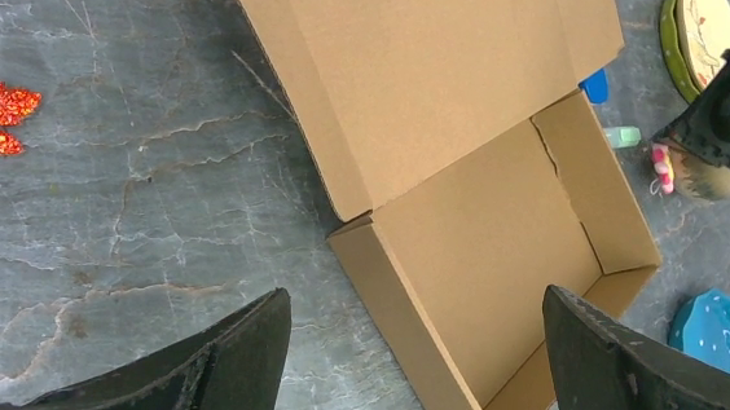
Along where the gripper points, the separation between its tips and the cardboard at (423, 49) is 21.2cm.
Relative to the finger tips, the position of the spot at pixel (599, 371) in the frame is lower.
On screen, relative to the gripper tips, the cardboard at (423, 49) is higher.
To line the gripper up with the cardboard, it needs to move 0.4cm to the right.
